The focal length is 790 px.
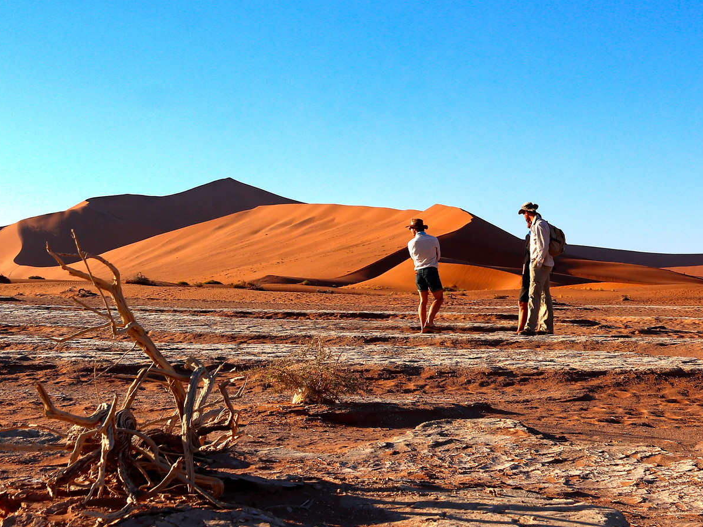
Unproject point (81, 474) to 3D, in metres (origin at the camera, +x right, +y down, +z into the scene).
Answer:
(-0.96, 0.75, 2.74)

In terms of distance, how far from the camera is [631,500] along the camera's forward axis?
3681 millimetres

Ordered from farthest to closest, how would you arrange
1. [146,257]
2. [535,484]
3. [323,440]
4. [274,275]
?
[146,257]
[274,275]
[323,440]
[535,484]

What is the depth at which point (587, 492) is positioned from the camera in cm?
376

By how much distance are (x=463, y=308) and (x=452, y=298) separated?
17.6ft

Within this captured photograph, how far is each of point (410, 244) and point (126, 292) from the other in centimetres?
1550

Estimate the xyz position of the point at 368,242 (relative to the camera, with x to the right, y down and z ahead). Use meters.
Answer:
(0.97, -1.25, 48.27)

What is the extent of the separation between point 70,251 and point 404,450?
77071 millimetres

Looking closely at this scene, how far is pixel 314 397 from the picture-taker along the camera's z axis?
6.22m

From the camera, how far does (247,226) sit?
64025 mm

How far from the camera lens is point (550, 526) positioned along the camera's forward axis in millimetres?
2550

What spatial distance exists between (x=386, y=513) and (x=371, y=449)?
188cm

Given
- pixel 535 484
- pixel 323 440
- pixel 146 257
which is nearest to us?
pixel 535 484

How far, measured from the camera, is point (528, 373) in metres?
8.24

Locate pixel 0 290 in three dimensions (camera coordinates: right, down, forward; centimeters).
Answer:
(-1216, 93, 2680)

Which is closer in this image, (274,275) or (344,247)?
(274,275)

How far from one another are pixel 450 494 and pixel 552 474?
1.05 m

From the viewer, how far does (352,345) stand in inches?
412

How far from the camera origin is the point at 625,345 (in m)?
10.8

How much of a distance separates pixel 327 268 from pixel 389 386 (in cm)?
3406

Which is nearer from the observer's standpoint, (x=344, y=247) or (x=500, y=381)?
(x=500, y=381)

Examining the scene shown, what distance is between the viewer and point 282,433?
529cm

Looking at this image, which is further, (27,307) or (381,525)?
(27,307)
